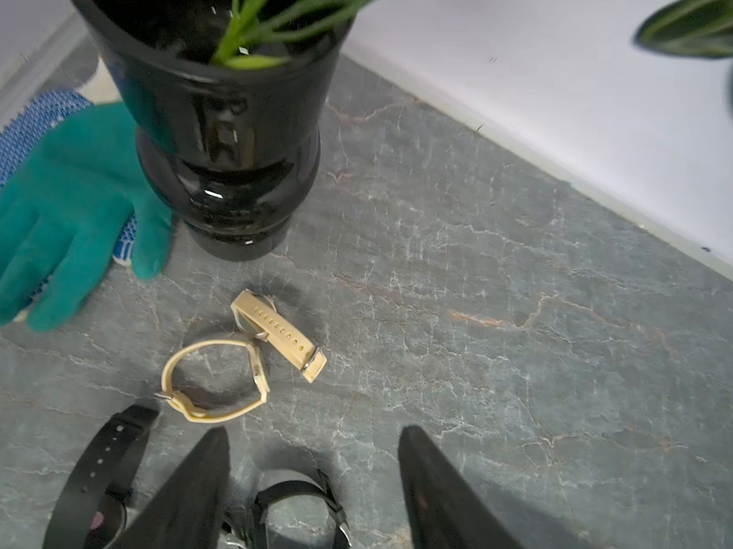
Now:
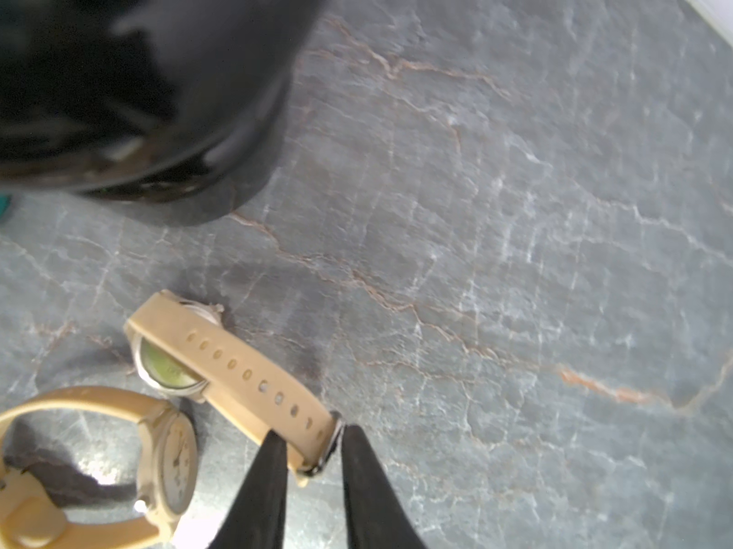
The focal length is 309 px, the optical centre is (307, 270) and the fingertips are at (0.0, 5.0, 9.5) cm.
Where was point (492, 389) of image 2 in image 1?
[415, 326]
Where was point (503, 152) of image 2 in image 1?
[397, 208]
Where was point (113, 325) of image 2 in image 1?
[219, 313]
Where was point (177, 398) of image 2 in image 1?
[255, 340]
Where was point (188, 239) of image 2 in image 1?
[251, 267]
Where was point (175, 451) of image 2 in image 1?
[261, 361]
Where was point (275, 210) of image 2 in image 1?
[291, 249]
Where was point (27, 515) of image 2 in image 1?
[191, 406]
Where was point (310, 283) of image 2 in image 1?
[313, 281]
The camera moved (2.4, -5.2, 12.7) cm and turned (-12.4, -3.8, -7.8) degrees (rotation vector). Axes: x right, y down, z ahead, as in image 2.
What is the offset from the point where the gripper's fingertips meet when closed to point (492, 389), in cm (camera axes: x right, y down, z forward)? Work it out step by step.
Same point in image 1: (415, 326)
Lens distortion: small
Corrected for the turn = (415, 326) rotated by (12.4, 3.8, 7.8) degrees = (432, 275)
Parallax in y = 275 - 389 = -114 px
Pixels from centre = 275 - 270 = 5 px
Depth = (focal length * move down - pixels from centre * move ahead) / parallax = (309 * (-5.2) - 5 * 12.7) / (-114) = (-1606.8 - 63.5) / (-114) = -1670.3 / (-114) = 14.7 cm
Right of the camera ≈ 8.8 cm
Down from the camera ≈ 5.3 cm
From the fingertips = (right, down, depth) - fingertips = (8.8, 5.3, 14.7) - (0.0, 5.0, 9.5) = (8.8, 0.3, 5.2) cm
Is that point where the fingertips would close? no
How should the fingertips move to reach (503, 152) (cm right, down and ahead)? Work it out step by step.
Same point in image 1: (397, 208)
Lens distortion: small
Corrected for the turn = (397, 208) rotated by (12.4, 3.8, 7.8) degrees = (440, 148)
Parallax in x = 440 - 503 = -63 px
Pixels from centre = 440 - 307 = 133 px
Depth = (focal length * move right - pixels from centre * move ahead) / parallax = (309 * 2.4 - 133 * 12.7) / (-63) = (741.6 - 1689.1) / (-63) = -947.5 / (-63) = 15.0 cm
Right of the camera ≈ 9.5 cm
Down from the camera ≈ -5.4 cm
From the fingertips = (right, down, depth) - fingertips = (9.5, -5.4, 15.0) - (0.0, 5.0, 9.5) = (9.5, -10.4, 5.5) cm
Is that point where the fingertips would close? no
